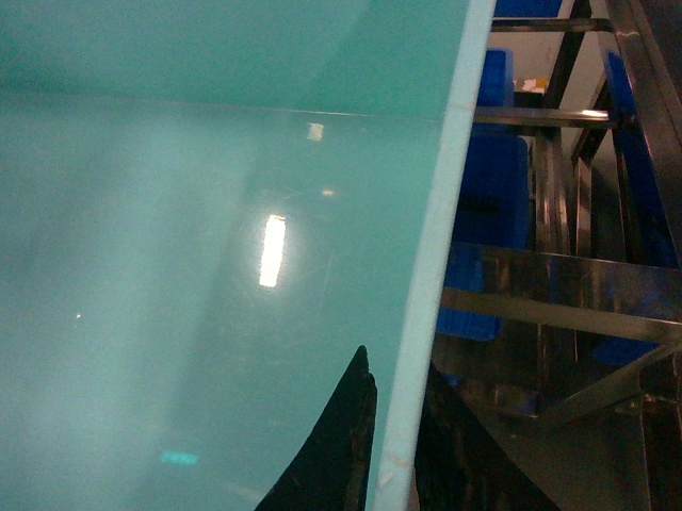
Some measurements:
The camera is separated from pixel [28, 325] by 0.178 m.
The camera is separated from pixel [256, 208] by 0.172 m.
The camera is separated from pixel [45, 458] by 0.164 m.
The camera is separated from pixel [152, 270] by 0.174 m.
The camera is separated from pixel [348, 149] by 0.170 m.
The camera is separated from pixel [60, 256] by 0.183 m.
